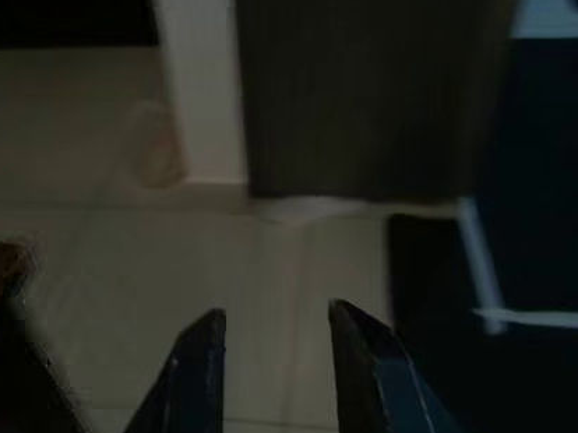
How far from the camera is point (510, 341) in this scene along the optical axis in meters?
0.981

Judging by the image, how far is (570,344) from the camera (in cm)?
97.5

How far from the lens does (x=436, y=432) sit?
0.074 metres

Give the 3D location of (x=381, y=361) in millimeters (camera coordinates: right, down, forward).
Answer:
(13, 21, 83)

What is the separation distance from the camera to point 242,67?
107.9 centimetres

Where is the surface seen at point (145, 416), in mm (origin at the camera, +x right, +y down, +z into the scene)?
(-20, 28, 75)

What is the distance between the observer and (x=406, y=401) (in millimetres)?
77

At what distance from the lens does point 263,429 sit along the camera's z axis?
858 millimetres

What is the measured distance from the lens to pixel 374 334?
9.2 centimetres

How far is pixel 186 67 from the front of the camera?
109.0cm

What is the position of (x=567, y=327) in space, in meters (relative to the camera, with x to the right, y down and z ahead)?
(0.470, 0.190, 1.002)

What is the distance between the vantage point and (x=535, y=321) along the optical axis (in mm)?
1011
